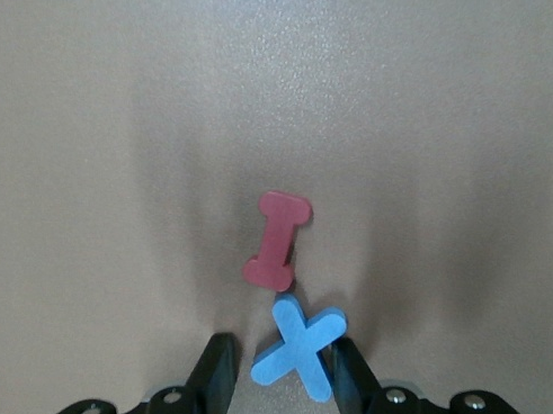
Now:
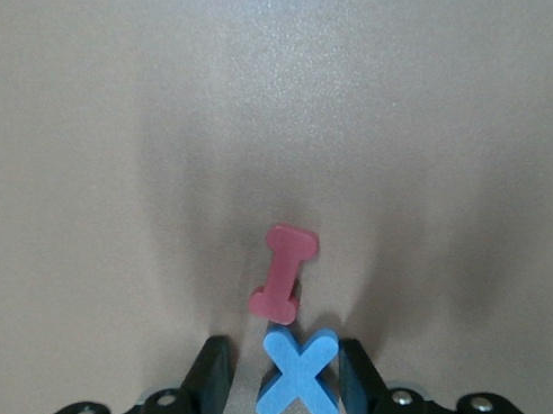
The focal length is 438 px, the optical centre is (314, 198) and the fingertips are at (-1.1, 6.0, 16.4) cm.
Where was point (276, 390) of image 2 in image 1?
[274, 359]
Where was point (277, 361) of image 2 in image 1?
[281, 329]
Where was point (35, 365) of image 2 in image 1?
[39, 363]
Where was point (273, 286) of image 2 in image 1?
[266, 252]
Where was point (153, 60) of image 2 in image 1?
[149, 58]
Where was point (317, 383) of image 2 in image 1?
[316, 358]
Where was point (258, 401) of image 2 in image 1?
[254, 365]
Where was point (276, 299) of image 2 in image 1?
[270, 266]
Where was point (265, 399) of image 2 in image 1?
[261, 366]
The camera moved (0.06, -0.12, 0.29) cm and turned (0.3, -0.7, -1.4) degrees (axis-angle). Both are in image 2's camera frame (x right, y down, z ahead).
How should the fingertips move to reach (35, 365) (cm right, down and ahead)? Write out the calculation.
Same point in image 1: (39, 363)
Lens distortion: small
Without the rotation = (39, 363) rotated by (-0.3, 0.7, 1.4) degrees = (42, 358)
Disparity in x = 42 - 35 = 7 px, too small to triangulate
Estimated depth ~ 16.2 cm
Right of the camera ~ -10.5 cm
Down from the camera ~ 6.3 cm
Offset = (right, down, depth) - fingertips = (-10.5, 6.3, 16.2) - (-1.1, 6.0, 16.4) = (-9.4, 0.3, -0.2) cm
Is that point where the fingertips would close? no
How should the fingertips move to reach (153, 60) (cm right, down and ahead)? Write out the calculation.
Same point in image 1: (149, 58)
Lens distortion: small
Without the rotation = (149, 58) rotated by (-0.3, 0.7, 1.4) degrees = (159, 57)
Disparity in x = 159 - 153 = 6 px, too small to triangulate
Estimated depth ~ 14.6 cm
Right of the camera = (x - centre x) * depth / focal length = (153 - 314) * 14.6 / 438 = -5.4 cm
Down from the camera = (y - centre y) * depth / focal length = (60 - 198) * 14.6 / 438 = -4.6 cm
Offset = (right, down, depth) - fingertips = (-5.4, -4.6, 14.6) - (-1.1, 6.0, 16.4) = (-4.3, -10.6, -1.8) cm
Is that point where the fingertips would close? no
